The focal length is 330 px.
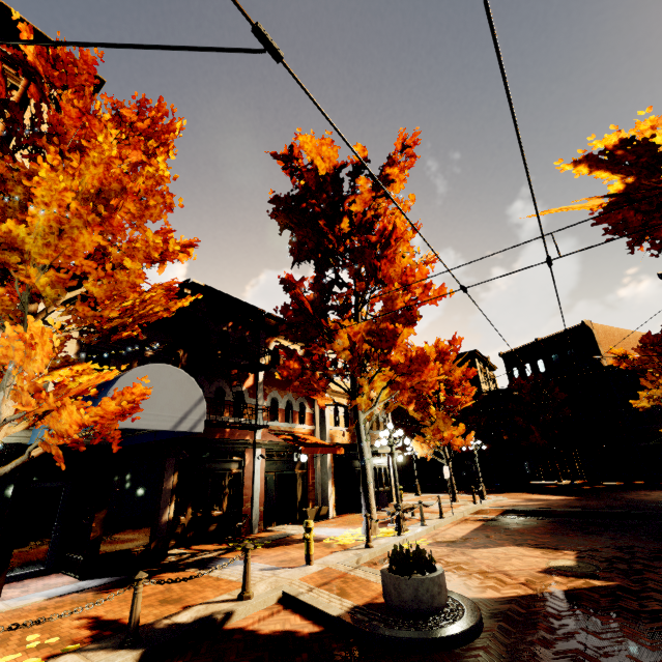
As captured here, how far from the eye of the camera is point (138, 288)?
6.97 metres

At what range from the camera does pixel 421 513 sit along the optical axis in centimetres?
1263

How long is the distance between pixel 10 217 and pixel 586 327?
40.6 meters

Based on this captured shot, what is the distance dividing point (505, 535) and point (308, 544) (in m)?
7.11

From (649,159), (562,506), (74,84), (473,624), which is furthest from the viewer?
(562,506)

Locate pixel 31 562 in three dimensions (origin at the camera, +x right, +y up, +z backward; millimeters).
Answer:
(-7434, -5741, -8255)

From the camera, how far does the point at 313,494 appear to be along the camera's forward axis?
52.7 ft

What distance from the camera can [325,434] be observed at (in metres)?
17.1

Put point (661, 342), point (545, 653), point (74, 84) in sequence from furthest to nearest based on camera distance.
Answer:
point (661, 342), point (74, 84), point (545, 653)

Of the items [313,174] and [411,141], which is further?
[411,141]

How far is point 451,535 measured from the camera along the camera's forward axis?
11399mm

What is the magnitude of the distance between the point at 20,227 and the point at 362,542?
11249 millimetres

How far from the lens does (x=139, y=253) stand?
575 centimetres

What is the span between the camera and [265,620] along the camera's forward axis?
556 centimetres

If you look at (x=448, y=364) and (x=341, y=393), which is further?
(x=448, y=364)

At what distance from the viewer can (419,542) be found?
1051 cm

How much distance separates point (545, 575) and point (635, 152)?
381 inches

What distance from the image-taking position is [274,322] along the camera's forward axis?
55.8ft

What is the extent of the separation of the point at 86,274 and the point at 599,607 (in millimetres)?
10111

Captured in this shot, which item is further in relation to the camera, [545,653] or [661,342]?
[661,342]

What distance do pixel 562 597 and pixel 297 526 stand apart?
1007 cm

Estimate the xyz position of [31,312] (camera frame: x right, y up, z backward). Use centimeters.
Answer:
(-489, 30, -542)

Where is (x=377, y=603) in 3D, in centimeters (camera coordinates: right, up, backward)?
(80, -469, -570)
